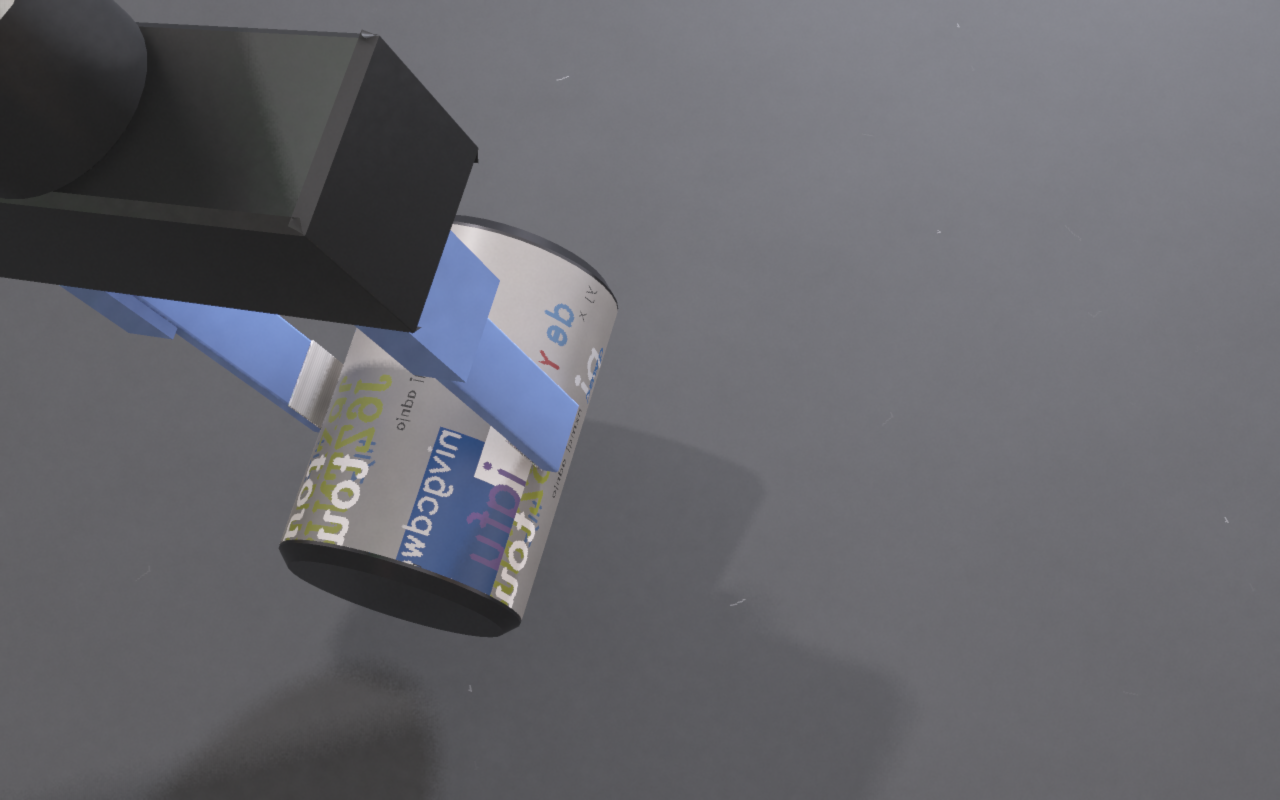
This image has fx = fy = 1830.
Operator: please estimate depth for the can at pixel x=437, y=469
Robot: 511mm.
Operator: please estimate depth for the point at x=84, y=67
Robot: 365mm.
Operator: please estimate depth for the point at x=1254, y=495
Robot: 639mm.
Operator: please estimate depth for the point at x=50, y=229
Robot: 400mm.
Operator: please estimate depth for the point at x=533, y=436
Robot: 509mm.
Operator: please estimate depth for the point at x=681, y=645
Robot: 603mm.
Operator: depth from camera for the point at x=9, y=772
Robot: 575mm.
Operator: What is the distance between the camera and the point at x=29, y=495?
Robot: 640mm.
